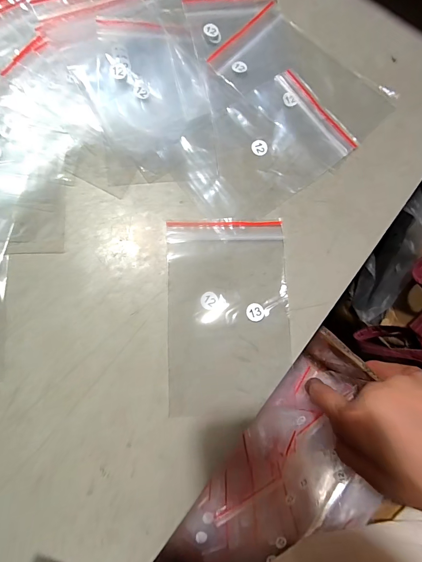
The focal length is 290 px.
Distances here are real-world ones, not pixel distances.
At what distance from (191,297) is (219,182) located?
2.82 inches

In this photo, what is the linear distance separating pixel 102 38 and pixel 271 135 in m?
0.122

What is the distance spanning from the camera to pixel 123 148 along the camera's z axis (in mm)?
170

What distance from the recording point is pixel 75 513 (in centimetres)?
14.2

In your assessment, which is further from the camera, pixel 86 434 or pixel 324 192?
pixel 324 192

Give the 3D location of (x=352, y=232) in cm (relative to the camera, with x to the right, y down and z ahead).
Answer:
(8.7, -3.0, 18.4)

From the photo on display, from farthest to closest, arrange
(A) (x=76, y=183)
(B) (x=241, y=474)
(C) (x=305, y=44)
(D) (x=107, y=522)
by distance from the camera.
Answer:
(B) (x=241, y=474) > (C) (x=305, y=44) > (A) (x=76, y=183) > (D) (x=107, y=522)

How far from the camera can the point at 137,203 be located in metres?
0.172

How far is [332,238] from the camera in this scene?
0.598ft

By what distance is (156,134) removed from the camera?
173 millimetres

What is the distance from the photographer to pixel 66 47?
0.171 metres

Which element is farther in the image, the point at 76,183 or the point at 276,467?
the point at 276,467

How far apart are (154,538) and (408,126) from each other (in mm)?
285

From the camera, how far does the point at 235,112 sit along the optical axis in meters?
0.184

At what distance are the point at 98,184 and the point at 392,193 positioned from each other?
0.598 ft

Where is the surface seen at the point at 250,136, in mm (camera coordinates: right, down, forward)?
(24, -92, 185)

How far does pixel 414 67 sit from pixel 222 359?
237 millimetres

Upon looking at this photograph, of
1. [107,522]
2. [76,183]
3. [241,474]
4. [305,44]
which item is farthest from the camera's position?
[241,474]

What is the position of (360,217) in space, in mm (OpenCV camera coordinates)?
(93, -40, 187)

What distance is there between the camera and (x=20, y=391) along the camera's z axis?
149 mm

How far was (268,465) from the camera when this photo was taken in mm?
265

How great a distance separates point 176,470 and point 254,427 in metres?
0.127

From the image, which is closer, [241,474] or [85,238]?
[85,238]
